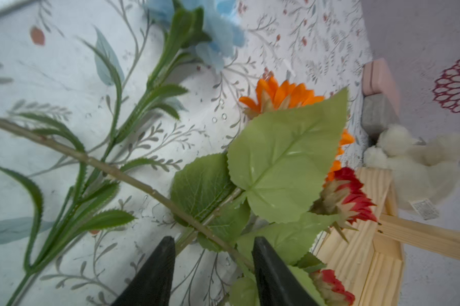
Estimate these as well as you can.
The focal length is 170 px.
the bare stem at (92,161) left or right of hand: left
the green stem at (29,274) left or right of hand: left
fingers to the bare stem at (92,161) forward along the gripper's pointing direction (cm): 3
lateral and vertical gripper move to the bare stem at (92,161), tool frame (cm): left by 8, up by 4
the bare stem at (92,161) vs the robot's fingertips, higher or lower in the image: higher
